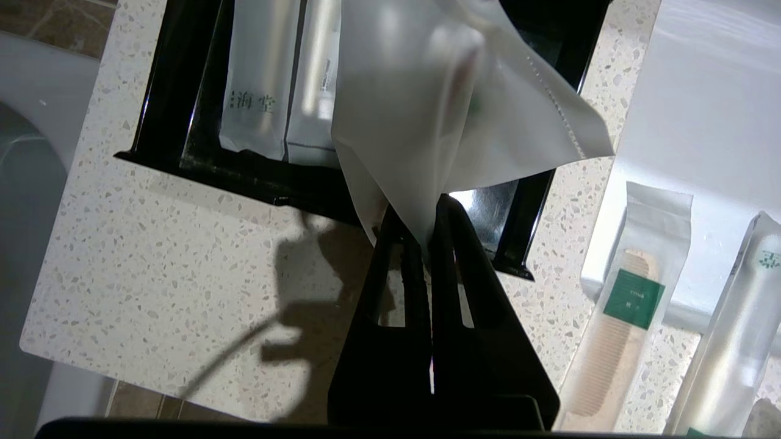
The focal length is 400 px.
Query: What's the z-distance of the long toothbrush packet near 738,342 from the camera (mm)? Roughly is fine.
Result: Roughly 223 millimetres.
Query: Does the green label near 634,305 stretch wider than 40 millimetres? Yes or no?
Result: no
Query: Based on this photo, what's the distance between the long toothbrush packet near 738,342 and the green label near 634,305 (mm)? Roughly is fine.
Result: Roughly 59 millimetres.
Query: Estimate how far from the lens the green label near 634,305 is. [mm] Roughly is fine.
Result: Around 231 millimetres.
